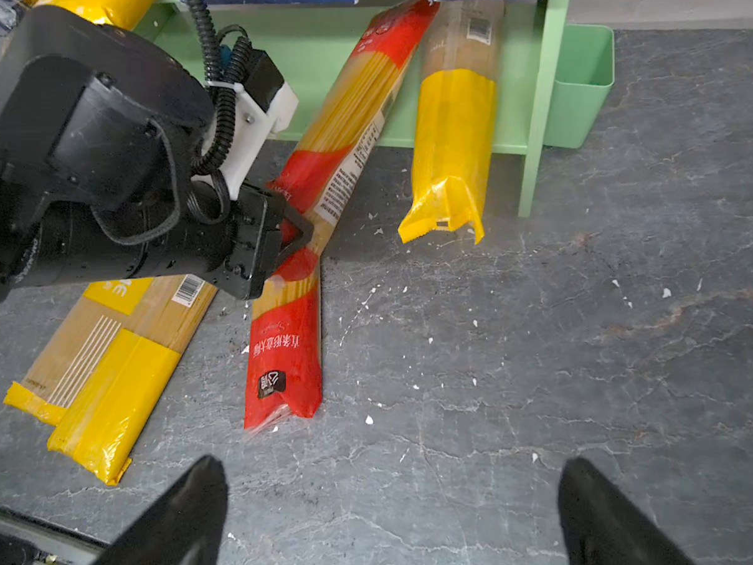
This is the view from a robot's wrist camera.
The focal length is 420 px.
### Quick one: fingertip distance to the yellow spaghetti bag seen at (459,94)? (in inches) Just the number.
13.0

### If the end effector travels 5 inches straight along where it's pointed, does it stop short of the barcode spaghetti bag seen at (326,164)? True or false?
true

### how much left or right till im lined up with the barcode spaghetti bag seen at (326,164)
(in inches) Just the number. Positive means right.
-2.5

